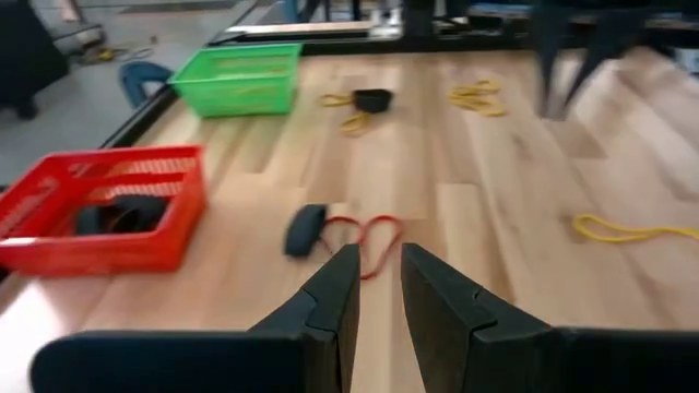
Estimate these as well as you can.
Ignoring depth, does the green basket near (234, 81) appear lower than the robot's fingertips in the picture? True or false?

False.

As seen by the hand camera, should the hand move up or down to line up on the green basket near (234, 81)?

up

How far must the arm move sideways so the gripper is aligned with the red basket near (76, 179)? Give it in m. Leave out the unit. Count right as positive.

-0.273

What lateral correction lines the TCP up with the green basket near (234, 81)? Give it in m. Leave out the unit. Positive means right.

-0.154

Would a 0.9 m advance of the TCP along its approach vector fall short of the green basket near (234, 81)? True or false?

False.

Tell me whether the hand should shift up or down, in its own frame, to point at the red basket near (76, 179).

down

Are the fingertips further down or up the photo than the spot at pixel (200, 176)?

Down.

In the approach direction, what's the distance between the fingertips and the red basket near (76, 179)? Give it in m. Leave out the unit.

0.223

